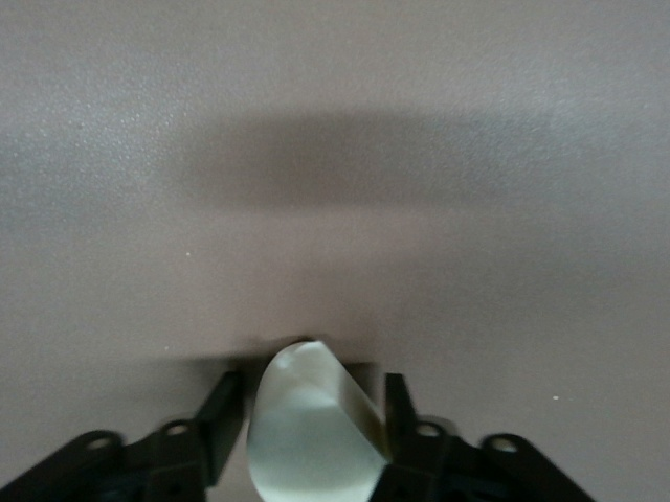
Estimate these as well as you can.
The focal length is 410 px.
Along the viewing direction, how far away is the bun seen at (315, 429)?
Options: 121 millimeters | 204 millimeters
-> 121 millimeters
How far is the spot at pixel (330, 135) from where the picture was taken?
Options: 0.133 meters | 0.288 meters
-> 0.133 meters
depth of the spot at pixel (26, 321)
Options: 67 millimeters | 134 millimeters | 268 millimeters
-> 134 millimeters
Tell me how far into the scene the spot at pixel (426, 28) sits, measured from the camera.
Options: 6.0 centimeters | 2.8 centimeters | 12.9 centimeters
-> 12.9 centimeters
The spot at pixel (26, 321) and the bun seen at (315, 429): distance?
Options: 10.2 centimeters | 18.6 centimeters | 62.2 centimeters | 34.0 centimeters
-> 10.2 centimeters
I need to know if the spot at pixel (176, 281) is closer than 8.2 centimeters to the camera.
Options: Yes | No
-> No
